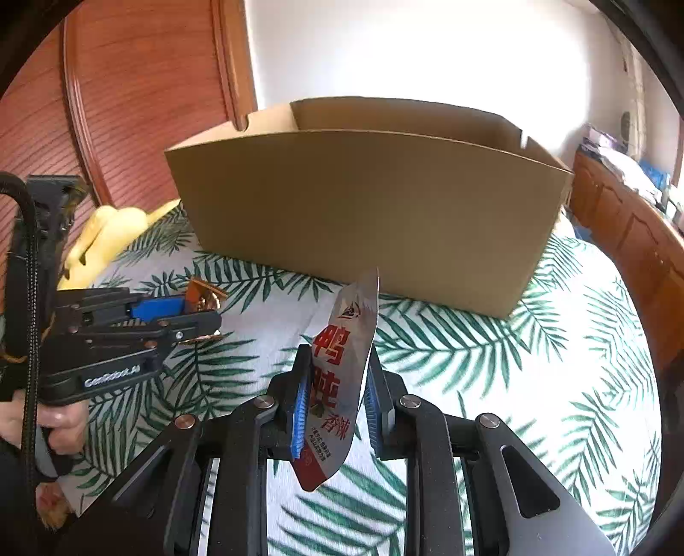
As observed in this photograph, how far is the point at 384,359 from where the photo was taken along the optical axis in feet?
0.531

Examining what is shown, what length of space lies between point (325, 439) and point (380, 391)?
32 mm

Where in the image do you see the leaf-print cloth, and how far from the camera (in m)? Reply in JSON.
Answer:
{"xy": [533, 385], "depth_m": 0.130}

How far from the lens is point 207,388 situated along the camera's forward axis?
15.2cm

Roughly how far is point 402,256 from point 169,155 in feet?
0.702

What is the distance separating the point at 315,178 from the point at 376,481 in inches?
6.88

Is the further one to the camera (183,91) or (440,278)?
(183,91)

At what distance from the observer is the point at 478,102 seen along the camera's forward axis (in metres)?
1.264

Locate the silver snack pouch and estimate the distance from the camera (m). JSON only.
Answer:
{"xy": [342, 377], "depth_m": 0.095}

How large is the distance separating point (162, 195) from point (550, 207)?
1025 millimetres

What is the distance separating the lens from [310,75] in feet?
4.921

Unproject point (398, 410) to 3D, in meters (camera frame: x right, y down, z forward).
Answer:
(0.020, 0.040, 0.074)

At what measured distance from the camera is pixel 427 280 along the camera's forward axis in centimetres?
17.5

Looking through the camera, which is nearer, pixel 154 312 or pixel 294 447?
pixel 294 447

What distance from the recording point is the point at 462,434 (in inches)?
2.54

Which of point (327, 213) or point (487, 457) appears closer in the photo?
point (487, 457)

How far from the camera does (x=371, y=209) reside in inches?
5.99

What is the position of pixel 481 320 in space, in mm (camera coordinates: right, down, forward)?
(109, 27, 174)

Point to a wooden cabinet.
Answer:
(632, 240)

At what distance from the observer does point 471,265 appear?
0.151 meters
